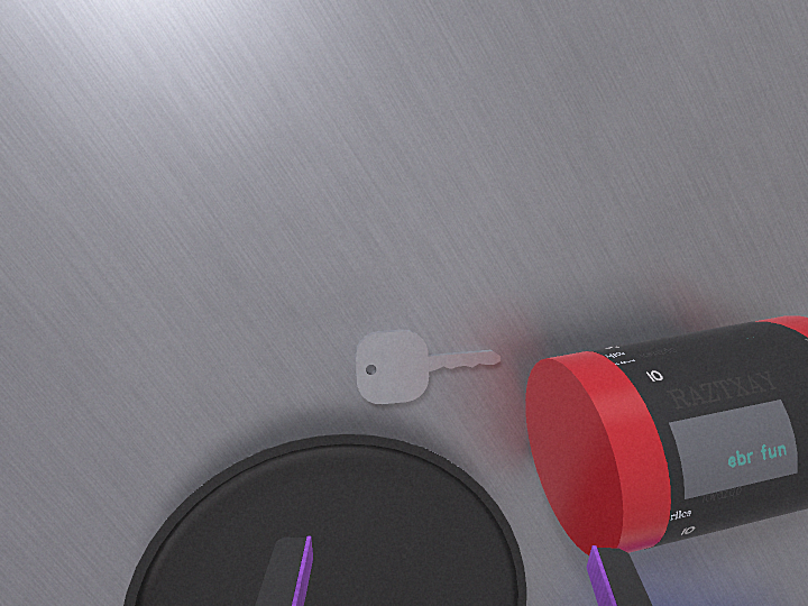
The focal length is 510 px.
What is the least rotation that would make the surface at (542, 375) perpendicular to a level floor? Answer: 0 deg
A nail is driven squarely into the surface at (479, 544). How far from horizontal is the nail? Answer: 70 deg
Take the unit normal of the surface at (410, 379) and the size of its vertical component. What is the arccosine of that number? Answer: 0 deg
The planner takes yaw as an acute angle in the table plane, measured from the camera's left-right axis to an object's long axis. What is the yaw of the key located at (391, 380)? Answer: 2 deg
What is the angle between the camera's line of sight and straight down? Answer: 13 deg
